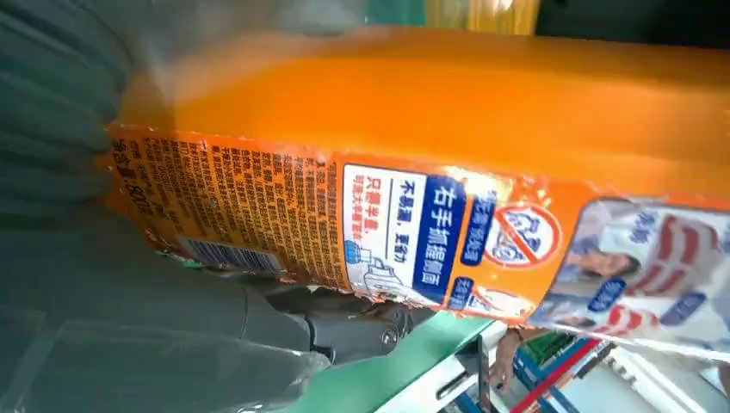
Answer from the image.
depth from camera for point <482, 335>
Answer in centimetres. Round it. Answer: Approx. 90 cm.
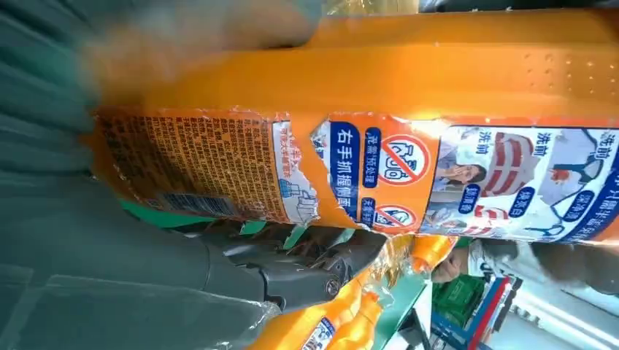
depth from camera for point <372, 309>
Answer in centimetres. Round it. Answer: Approx. 46 cm.
